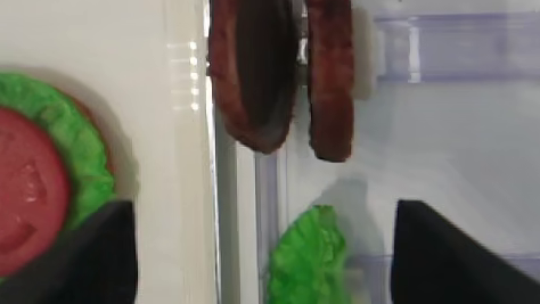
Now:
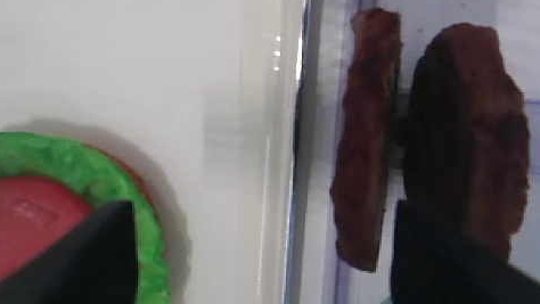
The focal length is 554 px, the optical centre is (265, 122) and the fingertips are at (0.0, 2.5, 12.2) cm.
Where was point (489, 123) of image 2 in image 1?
[318, 1]
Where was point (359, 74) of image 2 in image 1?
out of view
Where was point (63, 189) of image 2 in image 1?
[17, 115]
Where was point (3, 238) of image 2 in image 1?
out of view
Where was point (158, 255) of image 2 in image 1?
[102, 167]
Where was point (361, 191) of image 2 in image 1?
[222, 64]
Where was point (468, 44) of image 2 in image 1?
out of view
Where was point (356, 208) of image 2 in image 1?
[222, 80]
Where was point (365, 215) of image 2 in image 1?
[229, 85]
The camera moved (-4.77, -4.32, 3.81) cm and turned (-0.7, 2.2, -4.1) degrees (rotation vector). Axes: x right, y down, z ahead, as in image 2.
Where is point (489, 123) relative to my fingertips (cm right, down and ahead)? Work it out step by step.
In image 1: (318, 1)
Lens distortion: small
Corrected for the turn = (318, 1) rotated by (0.7, -2.2, 4.1) degrees = (305, -2)
Disparity in x = 305 − 489 = -184 px
Pixels from centre = 305 − 265 = 40 px
Depth = (focal length × move right − pixels from centre × move ahead) ÷ disparity = (554 × (-4.77) − 40 × 3.81) ÷ (-184) = (-2642.58 − 152.4) ÷ (-184) = -2794.98 ÷ (-184) = 15.2 cm
Right of the camera = (x − centre x) × depth ÷ focal length = (489 − 265) × 15.2 ÷ 554 = 6.1 cm
Down from the camera = (y − centre y) × depth ÷ focal length = (123 − 122) × 15.2 ÷ 554 = 0.0 cm
From the fingertips = (right, down, depth) − fingertips = (6.1, 0.0, 15.2) − (0.0, 2.5, 12.2) = (6.1, -2.5, 3.0) cm
Between the fingers? no
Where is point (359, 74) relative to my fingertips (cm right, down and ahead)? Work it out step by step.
In image 1: out of view, so can't triangulate
Depth ≈ 16.3 cm
Right of the camera = (x − centre x) × depth ÷ focal length = (359 − 265) × 16.3 ÷ 554 = 2.8 cm
Down from the camera = (y − centre y) × depth ÷ focal length = (74 − 122) × 16.3 ÷ 554 = -1.4 cm
From the fingertips = (right, down, depth) − fingertips = (2.8, -1.4, 16.3) − (0.0, 2.5, 12.2) = (2.8, -3.9, 4.1) cm
Between the fingers? no
